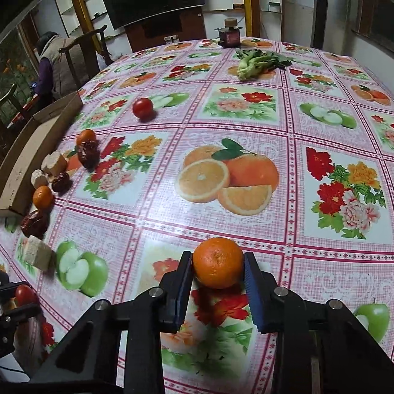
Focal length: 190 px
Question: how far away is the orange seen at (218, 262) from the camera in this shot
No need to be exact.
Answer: 103 millimetres

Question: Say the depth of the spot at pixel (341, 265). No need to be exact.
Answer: 103 millimetres

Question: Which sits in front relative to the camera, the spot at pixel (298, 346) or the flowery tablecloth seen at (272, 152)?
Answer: the spot at pixel (298, 346)

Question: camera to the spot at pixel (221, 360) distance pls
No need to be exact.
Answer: 91 millimetres

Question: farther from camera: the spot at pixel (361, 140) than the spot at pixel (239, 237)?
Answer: yep

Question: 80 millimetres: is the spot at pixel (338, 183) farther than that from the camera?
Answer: yep

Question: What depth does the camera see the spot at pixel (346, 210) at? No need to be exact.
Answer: 123 millimetres

